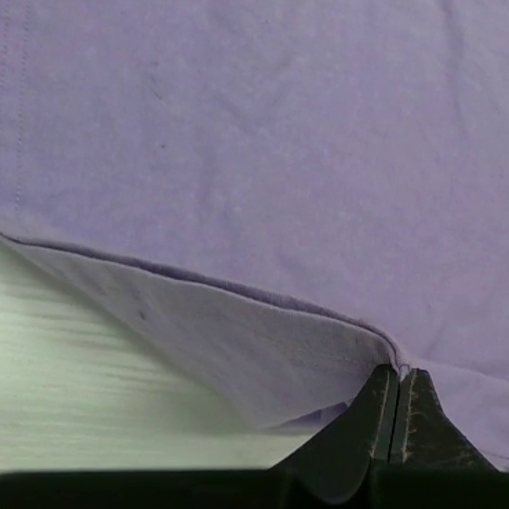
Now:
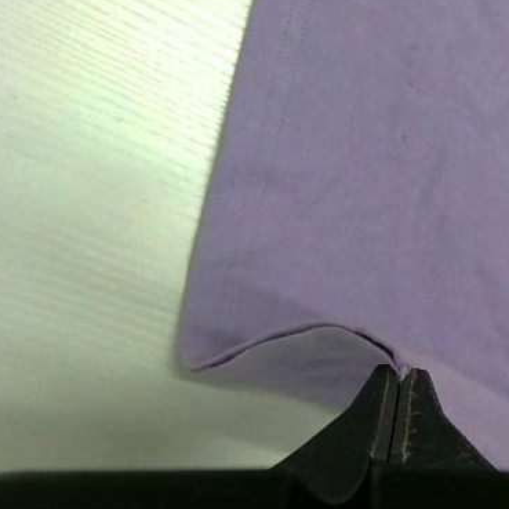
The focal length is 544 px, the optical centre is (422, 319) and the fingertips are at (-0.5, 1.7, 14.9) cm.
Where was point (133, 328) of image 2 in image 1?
out of view
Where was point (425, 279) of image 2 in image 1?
[223, 276]
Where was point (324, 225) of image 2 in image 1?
[96, 242]
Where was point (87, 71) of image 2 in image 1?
out of view
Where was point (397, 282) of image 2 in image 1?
[194, 283]
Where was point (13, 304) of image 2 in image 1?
out of view
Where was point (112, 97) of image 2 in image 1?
out of view
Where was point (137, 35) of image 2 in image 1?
out of view
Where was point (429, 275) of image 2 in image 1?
[227, 272]
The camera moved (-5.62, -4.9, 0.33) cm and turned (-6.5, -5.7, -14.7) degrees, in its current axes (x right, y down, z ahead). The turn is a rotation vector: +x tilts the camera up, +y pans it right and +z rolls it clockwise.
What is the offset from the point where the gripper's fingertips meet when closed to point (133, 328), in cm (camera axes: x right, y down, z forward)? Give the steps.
In image 1: out of view, so can't triangulate
Depth ≈ 19.4 cm
Right of the camera = (x - centre x) · depth / focal length = (133 - 422) · 19.4 / 544 = -10.3 cm
Down from the camera = (y - centre y) · depth / focal length = (328 - 319) · 19.4 / 544 = 0.3 cm
From the fingertips = (right, down, depth) - fingertips = (-10.3, 0.3, 19.4) - (-0.5, 1.7, 14.9) = (-9.8, -1.4, 4.5) cm
Between the fingers? no
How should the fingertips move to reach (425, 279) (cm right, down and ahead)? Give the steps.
In image 1: (223, 276)
Lens distortion: small
Corrected for the turn = (223, 276) rotated by (6.5, 5.7, 14.7) degrees = (303, 174)
Shift in x = 303 - 425 = -122 px
Pixels from centre = 303 - 422 = -119 px
Depth = (focal length · move right - pixels from centre · move ahead) / shift = (544 · (-5.62) - (-119) · 0.33) / (-122) = (-3057.28 - (-39.27)) / (-122) = -3018.01 / (-122) = 24.7 cm
Right of the camera = (x - centre x) · depth / focal length = (425 - 422) · 24.7 / 544 = 0.1 cm
Down from the camera = (y - centre y) · depth / focal length = (279 - 319) · 24.7 / 544 = -1.8 cm
From the fingertips = (right, down, depth) - fingertips = (0.1, -1.8, 24.7) - (-0.5, 1.7, 14.9) = (0.6, -3.5, 9.8) cm
Between the fingers? no
